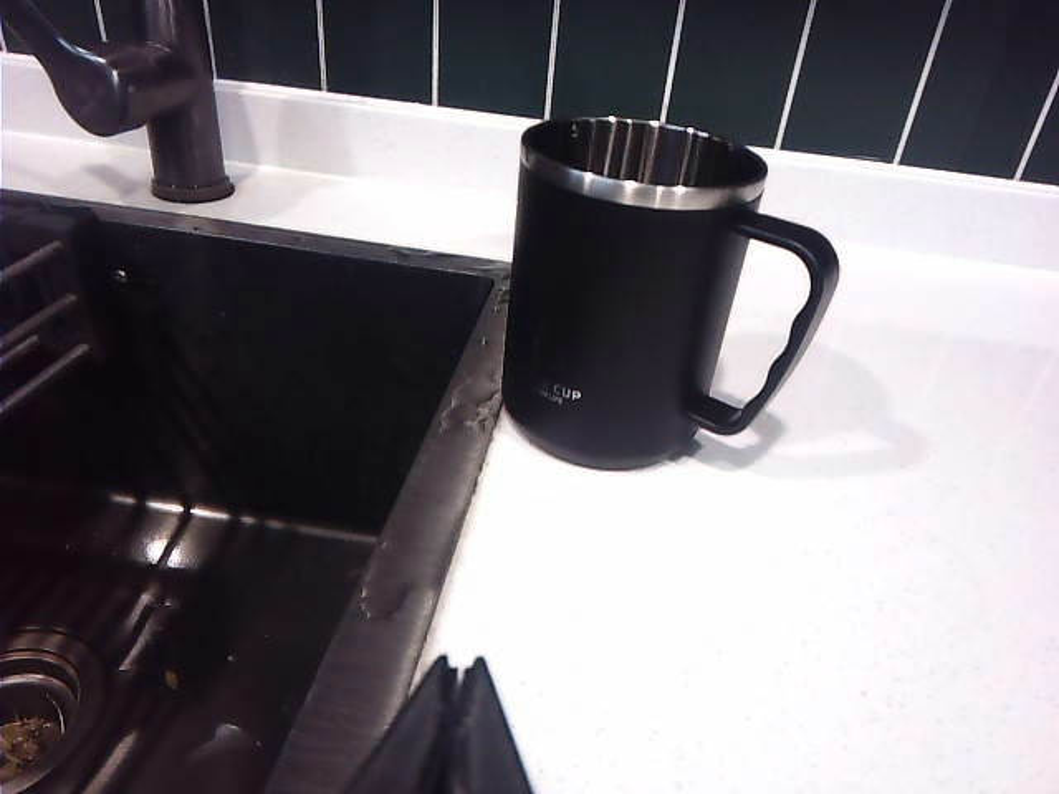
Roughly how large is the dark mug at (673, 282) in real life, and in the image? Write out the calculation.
Physical size: about 12.7 cm
Endpoints: (660, 458), (686, 127)
Apparent size = sqrt((686 - 660)^2 + (458 - 127)^2) = 332 px
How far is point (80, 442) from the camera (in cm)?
50.8
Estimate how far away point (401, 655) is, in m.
0.205
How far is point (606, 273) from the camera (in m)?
0.241
